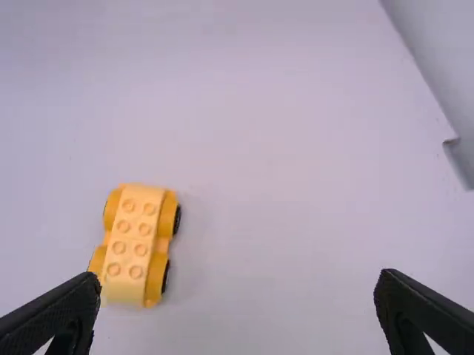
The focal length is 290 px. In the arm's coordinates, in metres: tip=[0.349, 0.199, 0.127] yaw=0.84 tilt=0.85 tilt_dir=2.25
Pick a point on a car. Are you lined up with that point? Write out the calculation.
Car: at (135, 246)
Spot straight below the gripper: (206, 294)
Offset right in the image ≈ -0.056 m
Offset up in the image ≈ 0.033 m
Image right, in the arm's axes = (cos(yaw), sin(yaw)) = (cos(0.84), sin(0.84)) = (0.667, 0.745)
Image up, in the arm's axes = (-sin(yaw), cos(yaw)) = (-0.745, 0.667)
Move = offset right × image right + offset up × image up = -0.056 × (0.667, 0.745) + 0.033 × (-0.745, 0.667) = (-0.062, -0.020) m
New position = tip + move = (0.349, 0.199) + (-0.062, -0.020) = (0.287, 0.179) m
Distance to move = √((-0.062)² + (-0.020)²) = 0.065 m
Lined up (within 0.02 m)? 0.065 ≥ 0.02, so no
